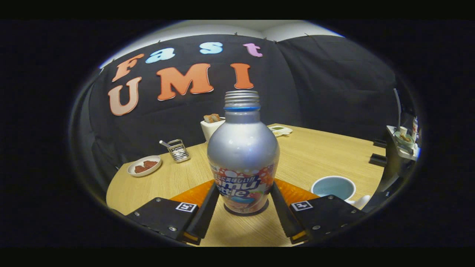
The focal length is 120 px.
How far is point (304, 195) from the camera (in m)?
0.09
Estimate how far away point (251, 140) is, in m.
0.09
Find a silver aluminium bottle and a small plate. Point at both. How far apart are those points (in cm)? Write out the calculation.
Silver aluminium bottle: pixel (243, 145), depth: about 8.7 cm
Small plate: pixel (152, 158), depth: about 46.0 cm
Difference in the image plane: about 42.5 cm
Depth difference = 46.0 - 8.7 = 37.3 cm
Distance = sqrt(difference in the image plane^2 + depth difference^2) = sqrt(42.5^2 + 37.3^2) = 56.5 cm
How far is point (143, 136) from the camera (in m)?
0.52
